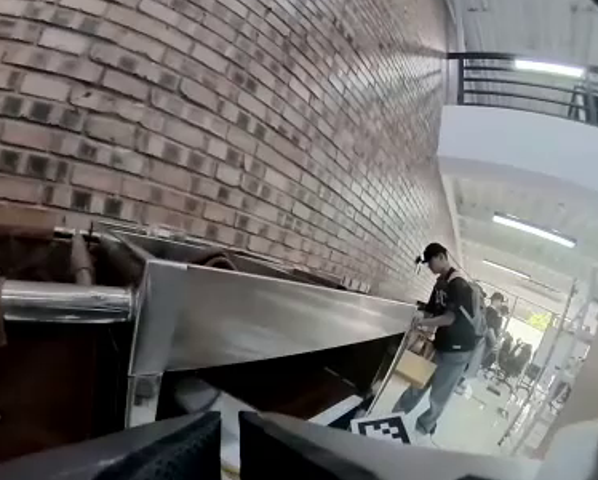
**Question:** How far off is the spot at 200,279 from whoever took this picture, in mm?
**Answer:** 139mm

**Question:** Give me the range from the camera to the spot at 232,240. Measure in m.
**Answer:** 0.785m

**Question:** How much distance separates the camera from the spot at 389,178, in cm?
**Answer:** 163.7cm

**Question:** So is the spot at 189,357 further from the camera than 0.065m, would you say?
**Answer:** Yes

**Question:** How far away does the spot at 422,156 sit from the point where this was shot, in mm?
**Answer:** 2136mm

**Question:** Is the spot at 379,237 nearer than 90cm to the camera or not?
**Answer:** No

